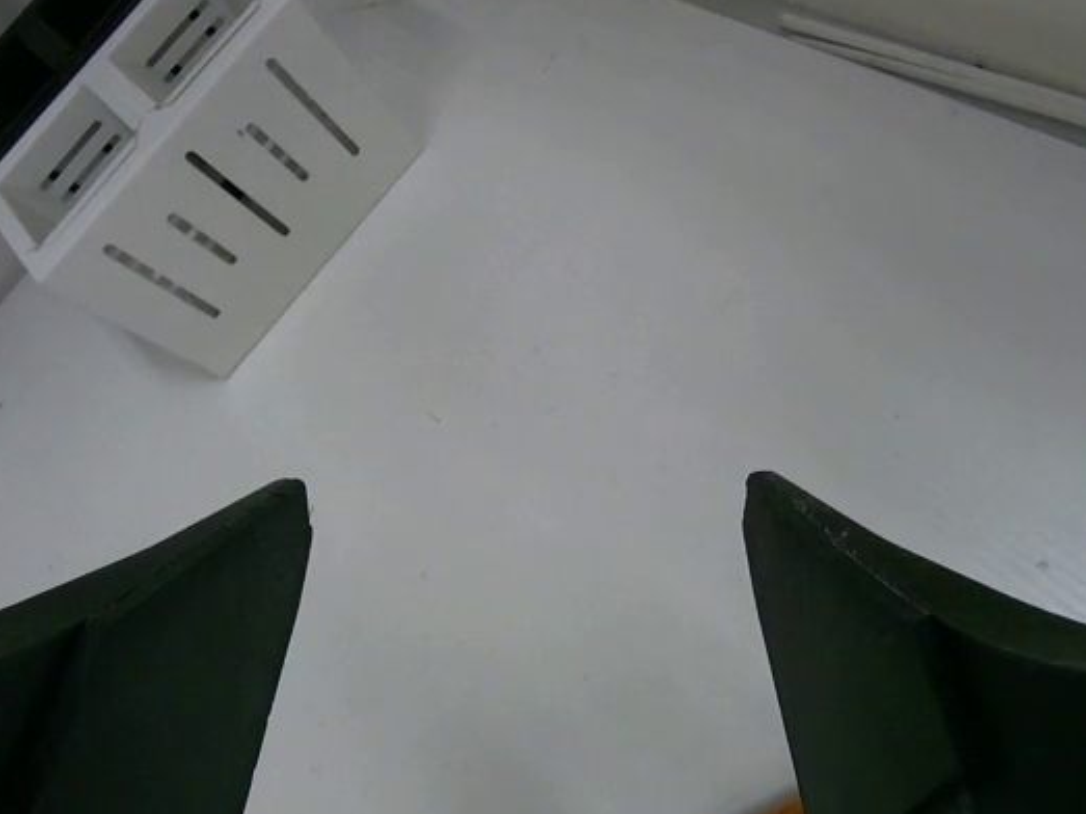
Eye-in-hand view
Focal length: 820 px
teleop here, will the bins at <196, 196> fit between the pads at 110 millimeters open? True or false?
false
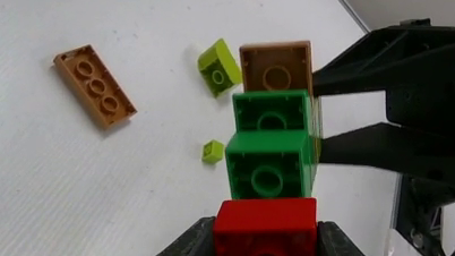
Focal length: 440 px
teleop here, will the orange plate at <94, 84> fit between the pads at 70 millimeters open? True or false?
true
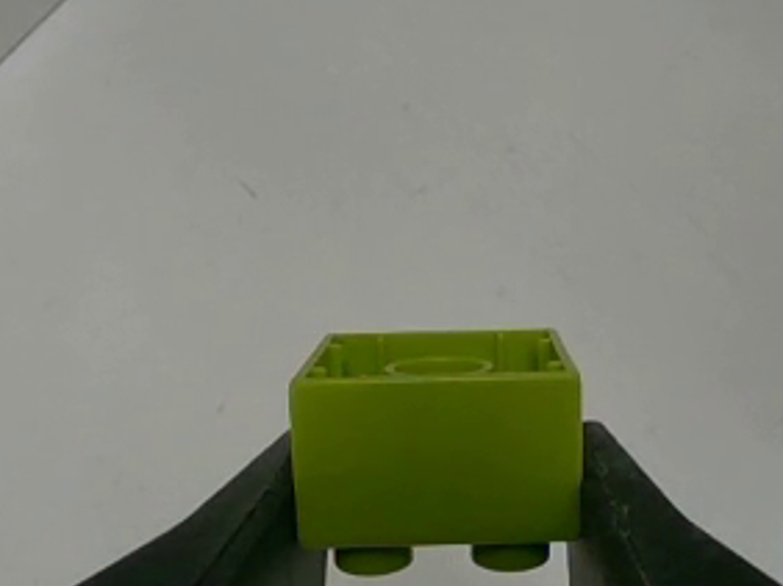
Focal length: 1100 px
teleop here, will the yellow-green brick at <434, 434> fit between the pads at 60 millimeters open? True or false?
true
